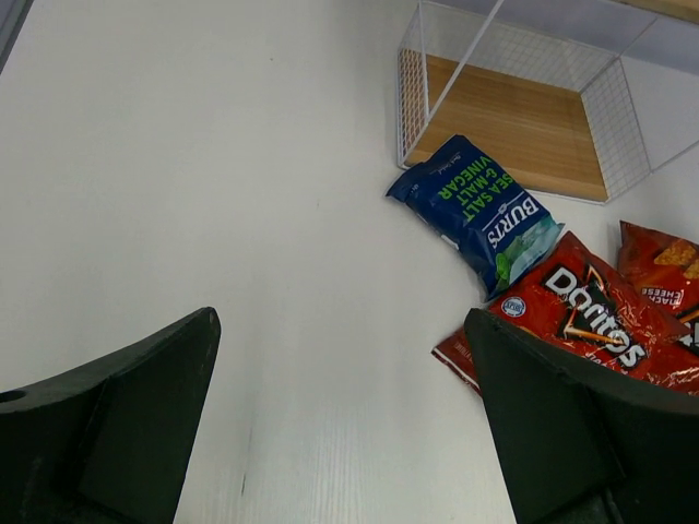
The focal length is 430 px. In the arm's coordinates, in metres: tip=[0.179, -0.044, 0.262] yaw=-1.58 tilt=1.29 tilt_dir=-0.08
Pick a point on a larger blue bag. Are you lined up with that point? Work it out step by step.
Larger blue bag: at (464, 195)
Where the gripper would land if lowered straight down: (278, 399)
Error right in the image ≈ 0.178 m
Error up in the image ≈ 0.213 m
Image right, in the arm's axes = (cos(yaw), sin(yaw)) = (cos(-1.58), sin(-1.58)) = (-0.009, -1.000)
Image up, in the arm's axes = (-sin(yaw), cos(yaw)) = (1.000, -0.009)
Move = error right * image right + error up * image up = 0.178 * (-0.009, -1.000) + 0.213 * (1.000, -0.009) = (0.211, -0.180) m
Target = tip + move = (0.179, -0.044) + (0.211, -0.180) = (0.390, -0.224) m
Length of the move = sqrt(0.211^2 + (-0.180)^2) = 0.277 m
Lined up (within 0.02 m)? 0.277 >= 0.02, so no
